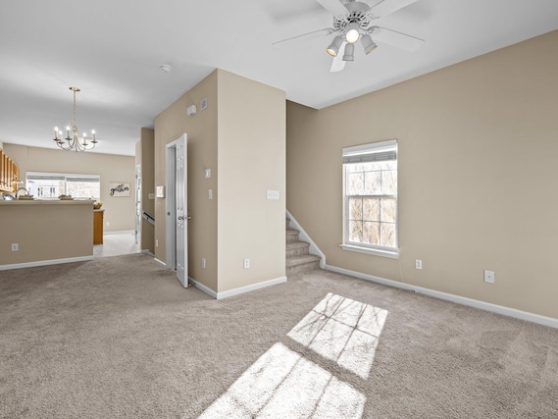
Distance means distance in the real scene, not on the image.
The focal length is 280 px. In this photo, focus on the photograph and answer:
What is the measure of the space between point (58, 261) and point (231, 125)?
446 centimetres

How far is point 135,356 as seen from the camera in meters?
2.12

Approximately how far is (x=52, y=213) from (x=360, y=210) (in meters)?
5.59

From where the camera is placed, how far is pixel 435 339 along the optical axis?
244 centimetres

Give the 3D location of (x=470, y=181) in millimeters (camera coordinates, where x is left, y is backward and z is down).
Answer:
(-2184, -3206, -325)

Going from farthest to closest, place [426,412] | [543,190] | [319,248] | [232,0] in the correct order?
[319,248] → [543,190] → [232,0] → [426,412]

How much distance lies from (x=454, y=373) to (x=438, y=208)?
2.06 m

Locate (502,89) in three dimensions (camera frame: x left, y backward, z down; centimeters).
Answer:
(-236, -297, -126)

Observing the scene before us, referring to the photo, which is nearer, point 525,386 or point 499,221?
point 525,386

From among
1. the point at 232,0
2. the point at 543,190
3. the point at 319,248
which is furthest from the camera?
the point at 319,248

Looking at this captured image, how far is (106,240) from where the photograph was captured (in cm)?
803

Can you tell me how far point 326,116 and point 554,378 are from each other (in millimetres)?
4127

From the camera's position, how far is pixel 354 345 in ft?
7.61

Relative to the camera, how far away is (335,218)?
4.68 m

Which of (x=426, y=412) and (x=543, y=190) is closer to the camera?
(x=426, y=412)

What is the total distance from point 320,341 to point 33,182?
1010 cm

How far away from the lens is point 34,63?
329 cm

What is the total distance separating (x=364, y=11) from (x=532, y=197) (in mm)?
2426

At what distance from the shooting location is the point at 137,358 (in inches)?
82.6

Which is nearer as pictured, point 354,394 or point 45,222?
point 354,394

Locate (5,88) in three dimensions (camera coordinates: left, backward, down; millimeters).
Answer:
(4011, -4050, -1768)

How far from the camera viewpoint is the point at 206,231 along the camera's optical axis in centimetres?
365

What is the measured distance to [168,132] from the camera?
16.1 ft
